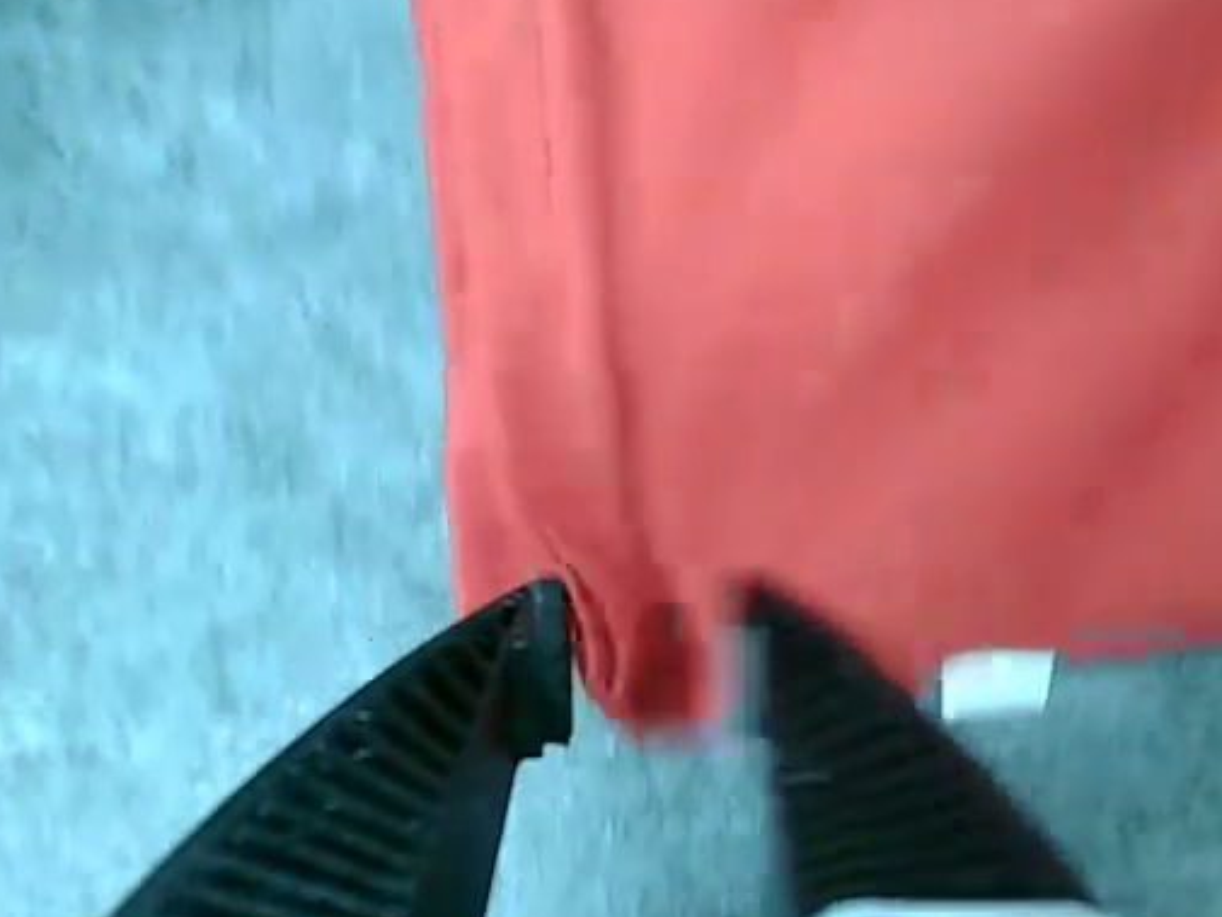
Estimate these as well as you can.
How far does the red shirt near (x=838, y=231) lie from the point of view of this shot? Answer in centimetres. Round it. Around 15 cm
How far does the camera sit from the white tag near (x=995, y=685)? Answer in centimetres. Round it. Around 16 cm
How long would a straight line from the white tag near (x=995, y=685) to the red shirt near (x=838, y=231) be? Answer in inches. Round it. Around 3 in
